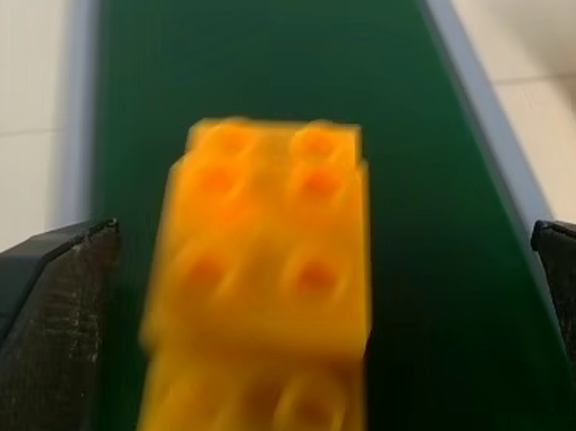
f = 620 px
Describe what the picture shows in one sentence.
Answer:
A blurry close-up shows studded yellow-orange toy bricks on a dark green surface with grey edges, between two black gripper fingers.
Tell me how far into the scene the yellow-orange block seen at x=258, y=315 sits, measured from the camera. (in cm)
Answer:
8.7
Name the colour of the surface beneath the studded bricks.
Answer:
Dark green
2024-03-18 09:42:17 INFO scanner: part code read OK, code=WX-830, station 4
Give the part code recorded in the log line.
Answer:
WX-830
